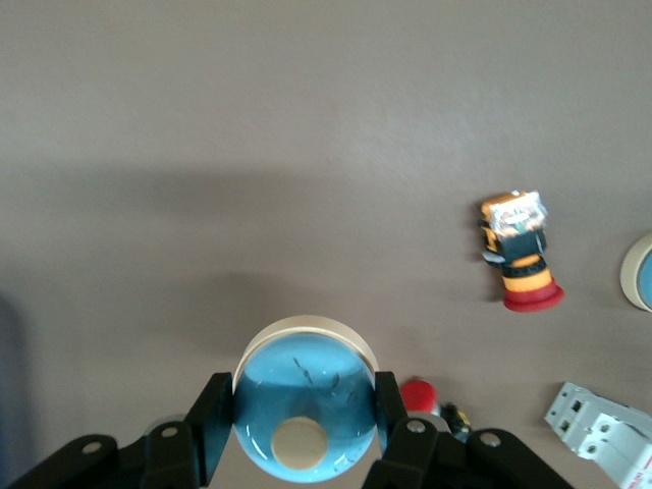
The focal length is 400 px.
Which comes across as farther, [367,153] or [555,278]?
[555,278]

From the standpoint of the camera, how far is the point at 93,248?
0.915 feet

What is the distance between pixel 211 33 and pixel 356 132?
0.114 meters

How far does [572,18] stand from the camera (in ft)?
0.842

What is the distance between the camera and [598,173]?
0.277m

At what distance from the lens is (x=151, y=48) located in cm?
25.5

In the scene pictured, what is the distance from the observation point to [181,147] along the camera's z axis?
0.267 metres

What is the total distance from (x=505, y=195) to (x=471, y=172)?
3.0 centimetres

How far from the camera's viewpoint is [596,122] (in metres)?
0.270

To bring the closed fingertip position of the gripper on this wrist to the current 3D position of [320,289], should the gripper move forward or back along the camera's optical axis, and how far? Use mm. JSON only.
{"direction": "forward", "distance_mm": 125}

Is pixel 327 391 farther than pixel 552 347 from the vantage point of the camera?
No

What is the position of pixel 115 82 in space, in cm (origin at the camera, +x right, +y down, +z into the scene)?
(-14.0, -10.9, 25.8)

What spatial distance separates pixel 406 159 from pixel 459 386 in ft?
0.592

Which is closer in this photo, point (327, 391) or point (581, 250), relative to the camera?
point (327, 391)

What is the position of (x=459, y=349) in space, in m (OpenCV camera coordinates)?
(0.101, 0.080, 0.301)

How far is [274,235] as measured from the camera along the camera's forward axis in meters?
0.281

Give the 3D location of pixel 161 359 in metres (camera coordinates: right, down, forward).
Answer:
(-0.126, 0.086, 0.297)

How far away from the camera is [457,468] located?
0.102 m

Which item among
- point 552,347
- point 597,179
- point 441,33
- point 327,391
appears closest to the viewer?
point 327,391

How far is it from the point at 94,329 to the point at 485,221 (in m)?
0.292

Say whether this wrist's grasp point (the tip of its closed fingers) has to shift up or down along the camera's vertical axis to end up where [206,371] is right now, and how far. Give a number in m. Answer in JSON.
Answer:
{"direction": "down", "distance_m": 0.036}

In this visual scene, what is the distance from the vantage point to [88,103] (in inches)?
10.25

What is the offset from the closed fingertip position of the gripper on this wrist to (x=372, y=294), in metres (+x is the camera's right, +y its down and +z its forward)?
(0.043, -0.024, 0.127)

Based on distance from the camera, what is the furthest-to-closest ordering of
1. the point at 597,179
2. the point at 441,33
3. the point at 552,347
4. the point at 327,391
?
1. the point at 552,347
2. the point at 597,179
3. the point at 441,33
4. the point at 327,391

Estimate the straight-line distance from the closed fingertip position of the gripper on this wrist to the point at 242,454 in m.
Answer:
0.195

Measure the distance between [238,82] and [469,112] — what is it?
0.156 m

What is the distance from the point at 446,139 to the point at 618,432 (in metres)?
0.231
